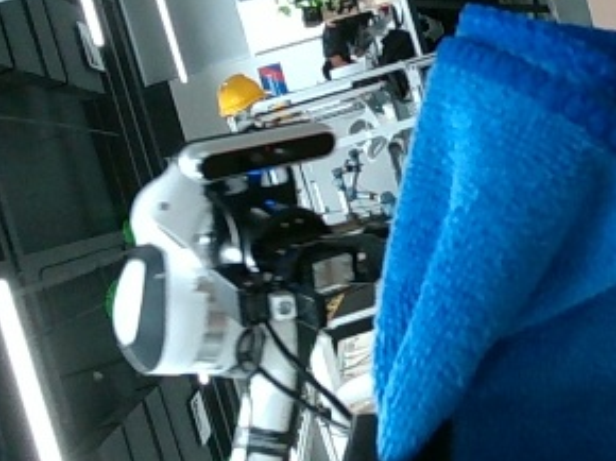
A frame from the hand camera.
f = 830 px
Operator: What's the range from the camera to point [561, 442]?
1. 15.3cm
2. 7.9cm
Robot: 1.
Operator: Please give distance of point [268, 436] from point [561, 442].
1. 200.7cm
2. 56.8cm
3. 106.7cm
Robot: 2.
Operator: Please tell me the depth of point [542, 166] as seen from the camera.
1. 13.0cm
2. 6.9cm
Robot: 1.
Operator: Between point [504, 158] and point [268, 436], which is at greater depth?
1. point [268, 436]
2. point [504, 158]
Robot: 1.
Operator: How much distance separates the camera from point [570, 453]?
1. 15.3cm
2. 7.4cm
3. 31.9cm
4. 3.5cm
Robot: 1.
